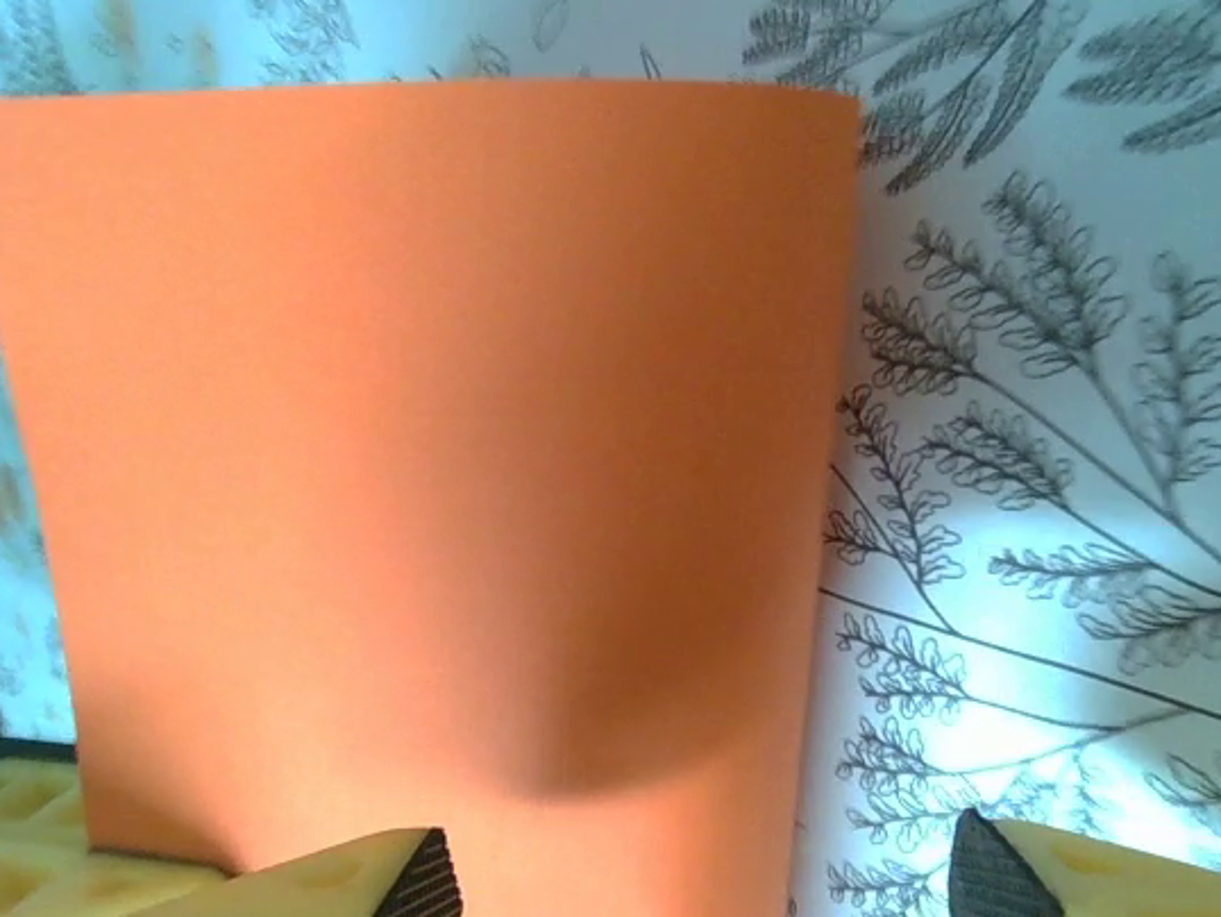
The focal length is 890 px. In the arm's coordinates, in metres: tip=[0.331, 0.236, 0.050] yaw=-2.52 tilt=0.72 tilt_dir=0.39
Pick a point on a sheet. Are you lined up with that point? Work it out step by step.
Sheet: pixel (418, 436)
Where the gripper would land if it went straight down: (884, 723)
Offset right in the image ~ -0.030 m
Offset up in the image ~ 0.044 m
Image right, in the arm's axes = (cos(yaw), sin(yaw)) = (cos(-2.52), sin(-2.52)) = (-0.813, -0.582)
Image up, in the arm's axes = (-sin(yaw), cos(yaw)) = (0.582, -0.813)
Move = offset right * image right + offset up * image up = -0.030 * (-0.813, -0.582) + 0.044 * (0.582, -0.813) = (0.050, -0.018) m
New position = tip + move = (0.331, 0.236) + (0.050, -0.018) = (0.381, 0.218) m
Length of the move = sqrt(0.050**2 + (-0.018)**2) = 0.053 m
Lined up (within 0.02 m)? 0.053 >= 0.02, so no
